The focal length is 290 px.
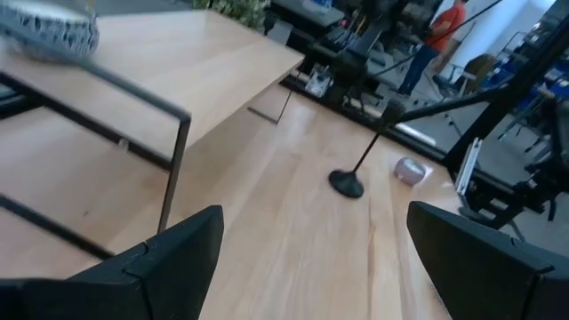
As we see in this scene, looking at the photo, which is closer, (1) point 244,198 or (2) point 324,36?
(1) point 244,198

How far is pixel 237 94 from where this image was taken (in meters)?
0.30

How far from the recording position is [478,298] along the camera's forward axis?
0.07 meters

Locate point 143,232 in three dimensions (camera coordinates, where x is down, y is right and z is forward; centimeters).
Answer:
(7.3, -15.0, 29.9)

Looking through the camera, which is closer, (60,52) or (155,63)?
(60,52)

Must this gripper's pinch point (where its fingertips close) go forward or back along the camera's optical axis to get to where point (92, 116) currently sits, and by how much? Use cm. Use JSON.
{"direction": "forward", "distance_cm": 7.9}

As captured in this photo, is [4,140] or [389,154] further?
[389,154]

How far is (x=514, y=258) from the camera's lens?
0.06m

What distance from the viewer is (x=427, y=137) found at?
2.856ft

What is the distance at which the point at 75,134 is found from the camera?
14.26 inches

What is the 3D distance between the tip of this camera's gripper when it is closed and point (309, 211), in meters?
0.32

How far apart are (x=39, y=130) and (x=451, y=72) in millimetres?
4768

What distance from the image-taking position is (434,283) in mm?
91

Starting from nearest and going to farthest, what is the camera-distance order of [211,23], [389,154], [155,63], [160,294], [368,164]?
1. [160,294]
2. [155,63]
3. [211,23]
4. [368,164]
5. [389,154]

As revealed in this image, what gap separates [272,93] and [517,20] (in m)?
4.57

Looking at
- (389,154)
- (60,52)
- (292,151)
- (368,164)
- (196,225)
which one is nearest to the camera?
(196,225)

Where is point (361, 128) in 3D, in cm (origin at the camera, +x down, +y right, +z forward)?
(-9.2, 19.8, 76.4)

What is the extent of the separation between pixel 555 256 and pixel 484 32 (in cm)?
489.2

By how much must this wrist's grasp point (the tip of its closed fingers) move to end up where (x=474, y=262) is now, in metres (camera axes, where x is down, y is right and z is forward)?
(0.007, 0.038, -0.036)

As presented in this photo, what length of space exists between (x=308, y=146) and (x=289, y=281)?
1.014 feet

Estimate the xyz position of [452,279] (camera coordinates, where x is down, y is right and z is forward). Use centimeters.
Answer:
(3.4, 4.8, 8.2)

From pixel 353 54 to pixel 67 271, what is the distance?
2.346 ft

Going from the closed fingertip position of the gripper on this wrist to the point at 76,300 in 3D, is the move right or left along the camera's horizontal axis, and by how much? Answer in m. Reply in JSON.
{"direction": "left", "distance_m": 0.042}

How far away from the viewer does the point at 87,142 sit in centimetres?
36.0

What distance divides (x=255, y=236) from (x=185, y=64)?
213 millimetres

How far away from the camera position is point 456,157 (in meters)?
0.77

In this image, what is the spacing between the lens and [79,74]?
0.22 meters
